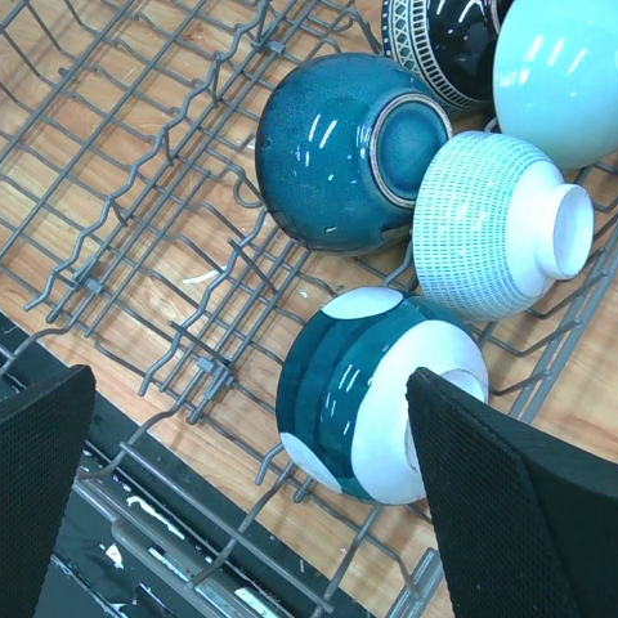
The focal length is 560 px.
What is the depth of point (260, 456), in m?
0.352
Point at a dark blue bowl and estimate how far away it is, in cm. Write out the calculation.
Location: (353, 131)
Edge pixels: (303, 244), (385, 58)
Size in the image = √((385 − 303)² + (244 − 58)²) = 203 px
Real size ≈ 11.2 cm
Depth = focal length × real size ÷ size in the image = 560 × 11.2 ÷ 203 = 30.9 cm
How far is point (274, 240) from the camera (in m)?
0.395
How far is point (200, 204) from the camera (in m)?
0.412
